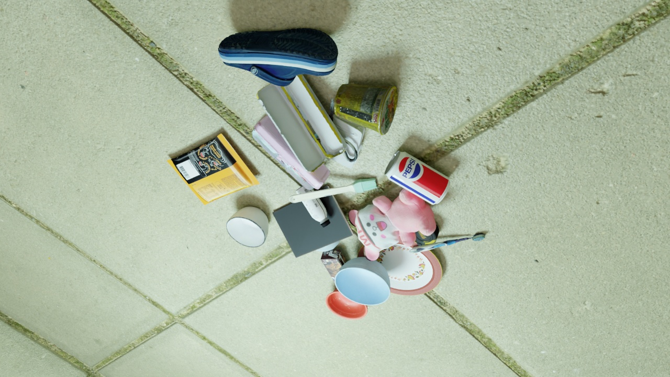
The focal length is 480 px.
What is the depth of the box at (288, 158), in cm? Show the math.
Opposite edges: (255, 125), (323, 184)
True size parallel to the image plane ≈ 20.8 cm
Size in pixels = √((323 − 255)² + (184 − 125)²) = 90 px
Depth = focal length × true size / size in pixels = 480 × 20.8 / 90 = 110.9 cm
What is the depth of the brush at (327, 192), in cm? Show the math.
Opposite edges: (290, 197), (377, 183)
True size parallel to the image plane ≈ 21.2 cm
Size in pixels = √((377 − 290)² + (197 − 183)²) = 88 px
Depth = focal length × true size / size in pixels = 480 × 21.2 / 88 = 115.6 cm
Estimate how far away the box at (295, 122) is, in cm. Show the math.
Opposite edges: (269, 84), (322, 163)
True size parallel to the image plane ≈ 20.2 cm
Size in pixels = √((322 − 269)² + (163 − 84)²) = 95 px
Depth = focal length × true size / size in pixels = 480 × 20.2 / 95 = 102.1 cm
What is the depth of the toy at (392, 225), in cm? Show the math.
Opposite edges: (358, 238), (430, 206)
True size parallel to the image plane ≈ 18.8 cm
Size in pixels = √((430 − 358)² + (238 − 206)²) = 79 px
Depth = focal length × true size / size in pixels = 480 × 18.8 / 79 = 114.2 cm
